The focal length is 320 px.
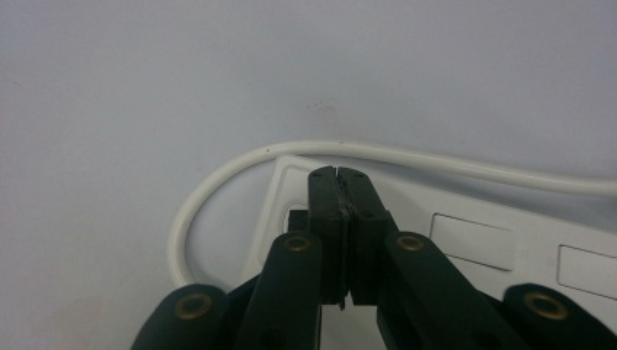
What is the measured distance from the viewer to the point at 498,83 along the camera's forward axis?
154 mm

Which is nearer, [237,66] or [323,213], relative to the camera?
[323,213]

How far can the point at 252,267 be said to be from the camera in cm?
11.1

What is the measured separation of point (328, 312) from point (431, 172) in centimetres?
8.3

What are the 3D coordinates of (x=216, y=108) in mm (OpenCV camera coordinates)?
(-46, -33, 160)

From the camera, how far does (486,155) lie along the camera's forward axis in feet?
0.474

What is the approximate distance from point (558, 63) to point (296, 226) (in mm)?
159

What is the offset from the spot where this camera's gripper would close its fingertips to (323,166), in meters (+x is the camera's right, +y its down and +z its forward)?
(-0.003, -0.009, 0.001)

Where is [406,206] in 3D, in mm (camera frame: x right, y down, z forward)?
(36, 12, 116)

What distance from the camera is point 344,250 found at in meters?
0.077

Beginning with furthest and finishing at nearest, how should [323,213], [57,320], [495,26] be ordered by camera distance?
[495,26], [57,320], [323,213]

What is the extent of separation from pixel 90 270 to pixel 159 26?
0.132 m

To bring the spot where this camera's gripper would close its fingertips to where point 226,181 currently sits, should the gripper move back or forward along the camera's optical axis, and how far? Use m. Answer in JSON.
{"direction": "forward", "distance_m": 0.035}

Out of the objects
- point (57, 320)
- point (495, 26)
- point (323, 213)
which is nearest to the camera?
point (323, 213)

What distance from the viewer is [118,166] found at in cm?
15.5

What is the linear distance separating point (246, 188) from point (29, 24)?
16.8cm

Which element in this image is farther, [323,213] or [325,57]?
[325,57]

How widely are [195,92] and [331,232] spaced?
122 millimetres

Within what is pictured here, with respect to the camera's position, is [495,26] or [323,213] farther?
[495,26]

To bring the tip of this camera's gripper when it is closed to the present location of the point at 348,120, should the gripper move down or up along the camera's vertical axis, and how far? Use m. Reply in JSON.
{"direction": "up", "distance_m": 0.033}

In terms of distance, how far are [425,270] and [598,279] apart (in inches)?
3.46

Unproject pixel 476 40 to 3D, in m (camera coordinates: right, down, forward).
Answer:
(0.086, -0.069, 0.161)

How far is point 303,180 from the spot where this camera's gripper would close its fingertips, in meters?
0.013

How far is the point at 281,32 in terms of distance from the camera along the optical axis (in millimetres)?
170

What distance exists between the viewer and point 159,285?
13.7cm

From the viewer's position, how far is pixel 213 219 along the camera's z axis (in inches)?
5.63

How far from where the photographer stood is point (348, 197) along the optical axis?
0.278 ft
